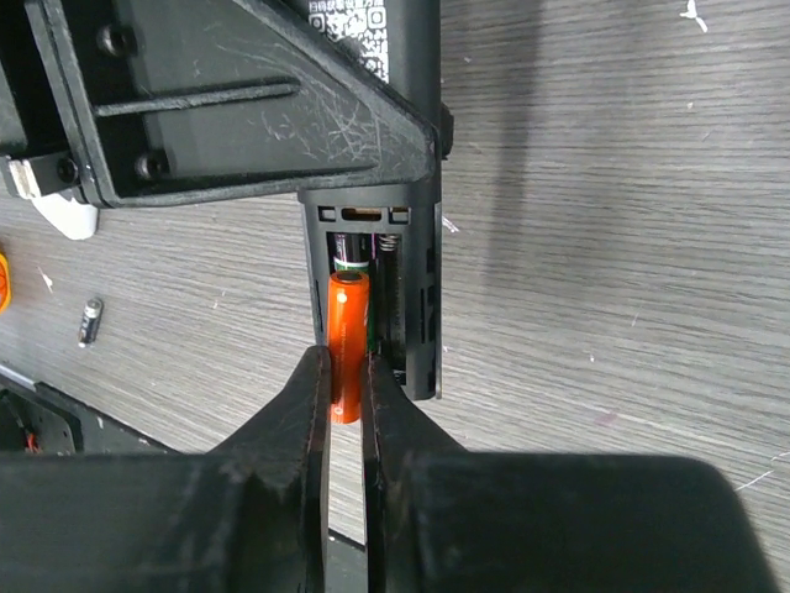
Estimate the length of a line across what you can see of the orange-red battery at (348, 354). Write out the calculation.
True size ≈ 4.0 cm
Edges: (348, 271), (348, 423)
Size in the image = 423 − 271 = 152 px
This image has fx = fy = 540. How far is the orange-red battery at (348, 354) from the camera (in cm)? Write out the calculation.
Distance = focal length × true size / size in the image = 540 × 4.0 / 152 = 14.2 cm
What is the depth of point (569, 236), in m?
0.178
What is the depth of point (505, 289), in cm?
19.6
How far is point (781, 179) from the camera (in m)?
0.142
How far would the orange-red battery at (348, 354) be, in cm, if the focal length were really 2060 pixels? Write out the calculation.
Distance = focal length × true size / size in the image = 2060 × 4.0 / 152 = 54.2 cm
